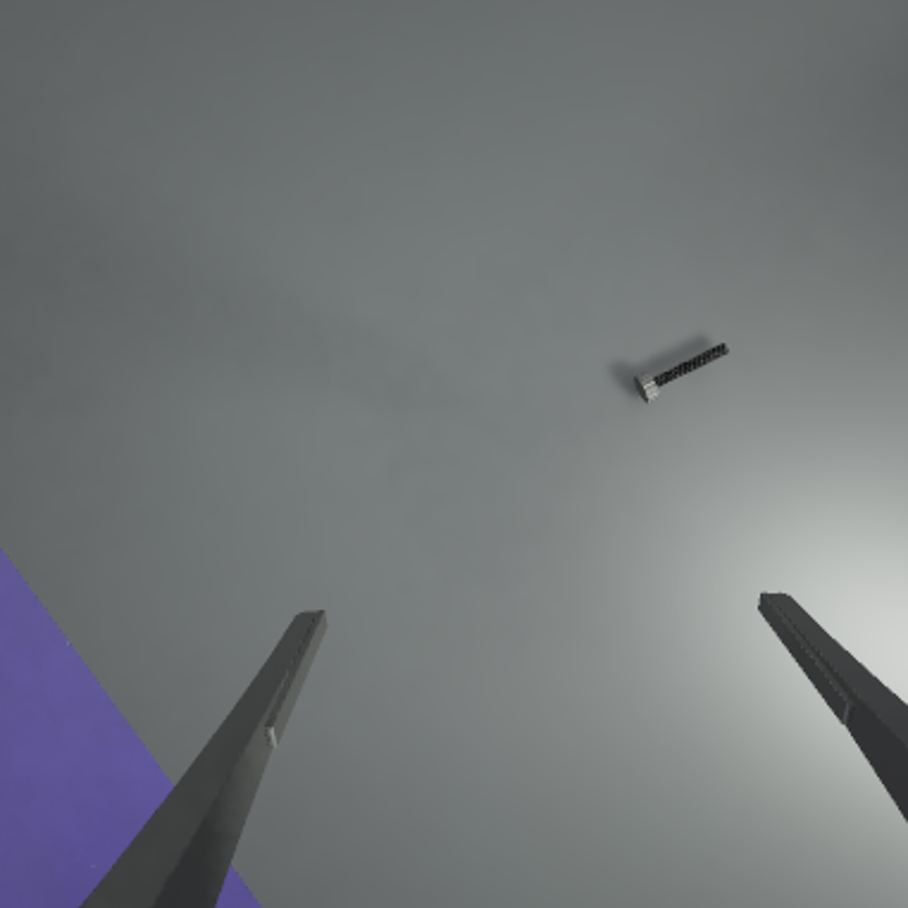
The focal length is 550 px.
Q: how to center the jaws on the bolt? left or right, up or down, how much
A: Right 6.1 cm and up 3.8 cm
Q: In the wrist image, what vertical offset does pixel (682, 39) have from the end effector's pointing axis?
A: Up 16.1 cm
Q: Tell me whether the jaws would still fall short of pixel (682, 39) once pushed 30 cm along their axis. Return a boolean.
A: False
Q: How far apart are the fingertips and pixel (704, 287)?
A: 15.4 cm
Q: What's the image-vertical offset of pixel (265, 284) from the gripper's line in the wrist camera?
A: Up 7.0 cm
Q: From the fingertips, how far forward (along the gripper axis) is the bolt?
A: 9.8 cm
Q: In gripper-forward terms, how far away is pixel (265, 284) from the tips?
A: 12.5 cm
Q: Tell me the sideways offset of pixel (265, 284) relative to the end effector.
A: Left 10.6 cm
